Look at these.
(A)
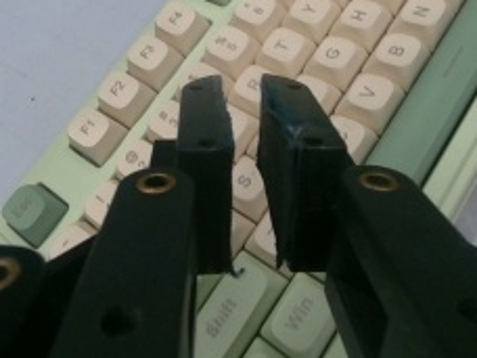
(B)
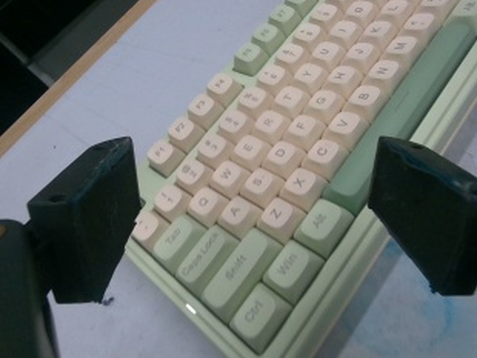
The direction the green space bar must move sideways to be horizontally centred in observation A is left.
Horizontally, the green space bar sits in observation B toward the right.
